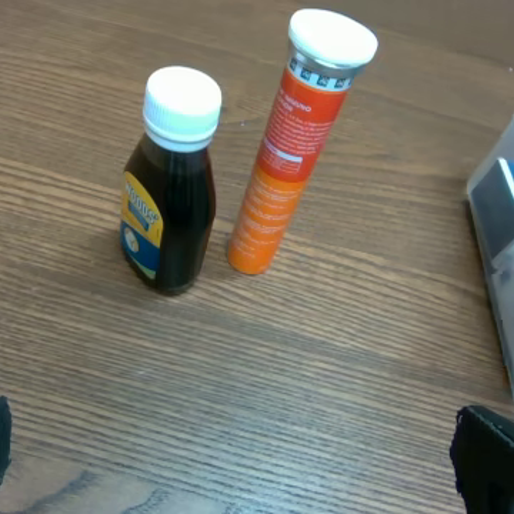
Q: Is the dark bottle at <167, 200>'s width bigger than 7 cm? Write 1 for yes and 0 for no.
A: 0
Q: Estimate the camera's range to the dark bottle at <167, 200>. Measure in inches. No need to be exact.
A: The depth is 8 in.
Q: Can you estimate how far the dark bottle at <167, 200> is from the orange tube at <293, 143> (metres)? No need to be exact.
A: 0.06 m
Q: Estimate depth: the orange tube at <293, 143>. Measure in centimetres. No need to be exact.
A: 20 cm, roughly.
